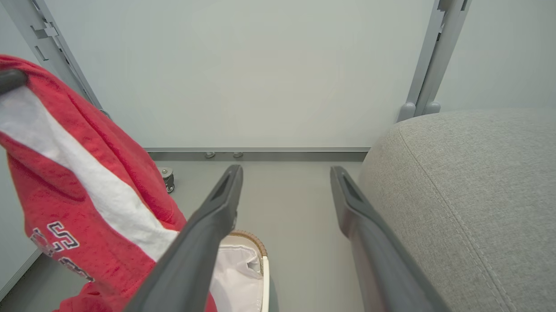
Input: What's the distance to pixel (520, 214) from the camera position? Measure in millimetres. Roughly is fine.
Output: 199 mm
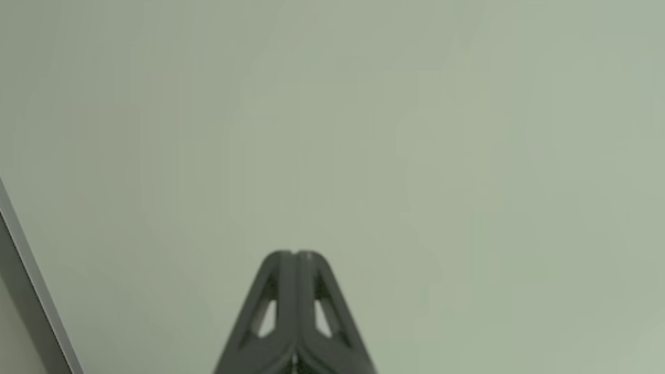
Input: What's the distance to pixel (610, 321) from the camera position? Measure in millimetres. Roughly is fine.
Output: 702 mm
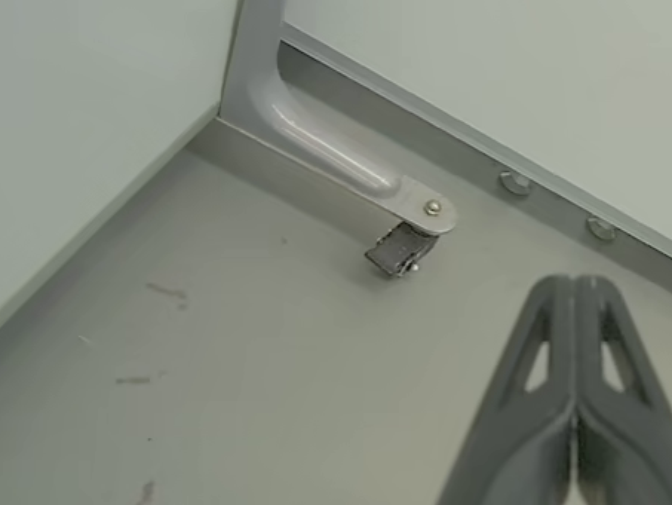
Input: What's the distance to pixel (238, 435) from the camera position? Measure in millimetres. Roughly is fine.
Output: 549 mm
